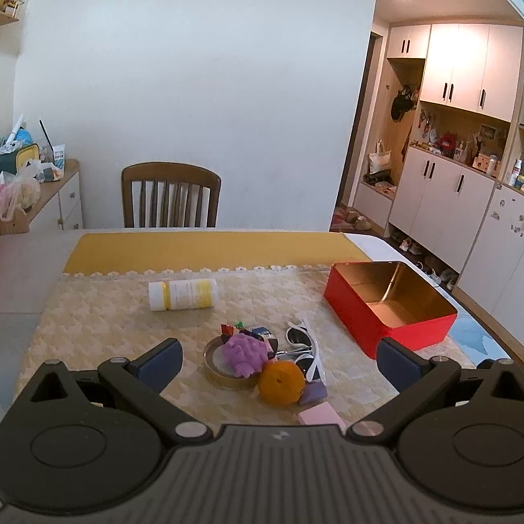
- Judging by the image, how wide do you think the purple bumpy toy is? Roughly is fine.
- 5 centimetres
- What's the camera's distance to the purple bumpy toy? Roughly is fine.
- 32 centimetres
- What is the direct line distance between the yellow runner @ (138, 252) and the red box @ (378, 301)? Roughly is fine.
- 51 centimetres
